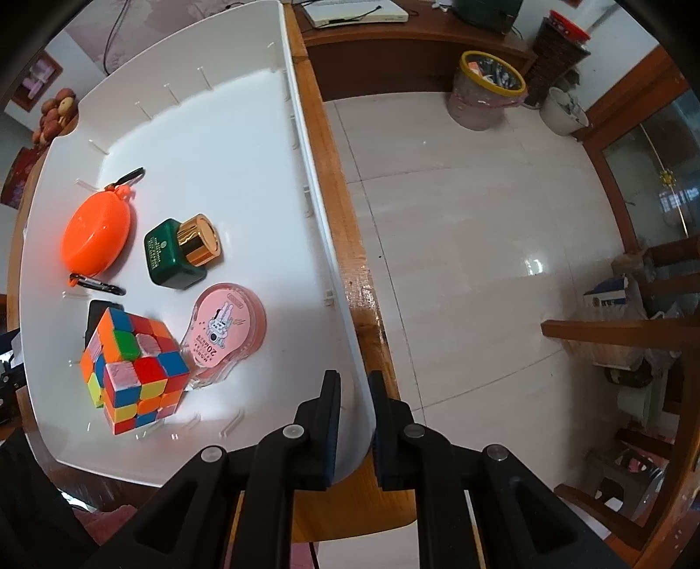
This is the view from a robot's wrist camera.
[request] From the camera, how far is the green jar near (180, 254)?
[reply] about 13.3 cm
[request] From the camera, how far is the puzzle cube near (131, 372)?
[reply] about 10.3 cm
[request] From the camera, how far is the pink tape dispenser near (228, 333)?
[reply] about 14.8 cm
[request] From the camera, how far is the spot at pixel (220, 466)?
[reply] about 5.9 cm
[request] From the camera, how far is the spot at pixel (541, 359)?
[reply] about 85.2 cm
